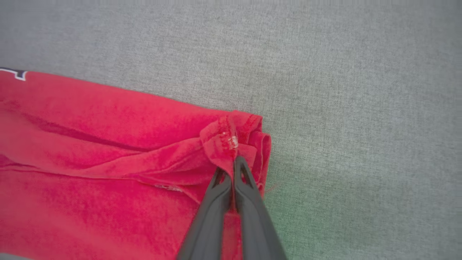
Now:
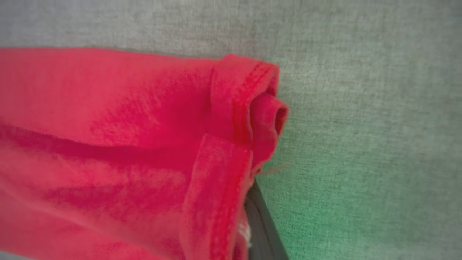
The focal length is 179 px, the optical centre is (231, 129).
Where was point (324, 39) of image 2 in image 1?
[290, 110]
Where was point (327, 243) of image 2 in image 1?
[294, 249]
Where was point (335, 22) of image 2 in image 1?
[296, 102]
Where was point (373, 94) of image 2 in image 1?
[318, 143]
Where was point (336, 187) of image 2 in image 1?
[299, 202]
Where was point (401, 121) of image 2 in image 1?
[336, 160]
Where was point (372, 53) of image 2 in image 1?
[316, 121]
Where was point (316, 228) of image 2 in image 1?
[286, 236]
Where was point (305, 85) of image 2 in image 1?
[280, 134]
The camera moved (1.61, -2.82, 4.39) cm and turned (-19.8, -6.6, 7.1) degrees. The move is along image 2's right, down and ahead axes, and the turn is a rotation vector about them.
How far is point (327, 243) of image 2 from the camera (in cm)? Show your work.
Match in image 1: (294, 249)
Lens distortion: small
Without the rotation = (294, 249) rotated by (19.8, 6.6, -7.1) degrees = (317, 169)
Parallax in y = 169 − 243 = -74 px
Pixels from centre = 169 − 129 = 40 px
Depth = (focal length × move down − pixels from centre × move ahead) / parallax = (179 × (-2.82) − 40 × 4.39) / (-74) = (-504.78 − 175.6) / (-74) = -680.38 / (-74) = 9.2 cm
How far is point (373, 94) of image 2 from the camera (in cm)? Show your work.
Match in image 1: (318, 143)
Lens distortion: small
Without the rotation = (318, 143) rotated by (19.8, 6.6, -7.1) degrees = (347, 65)
Parallax in y = 65 − 94 = -29 px
Pixels from centre = 65 − 129 = -64 px
Depth = (focal length × move down − pixels from centre × move ahead) / parallax = (179 × (-2.82) − (-64) × 4.39) / (-29) = (-504.78 − (-280.96)) / (-29) = -223.82 / (-29) = 7.7 cm
